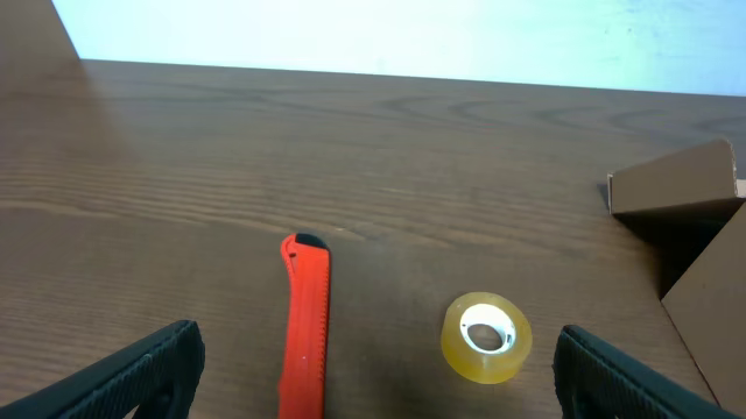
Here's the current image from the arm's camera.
**how far to the red box cutter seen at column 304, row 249 from the fingertips
Answer in centimetres. Roughly is fine.**
20 cm

**How far across, left or right, is the yellow tape roll from the jaws (centimetres)? Roughly is fine.**
right: 7 cm

**In gripper-forward terms, how far away is the yellow tape roll from the tips (centimetres)? Roughly is fine.**
9 cm

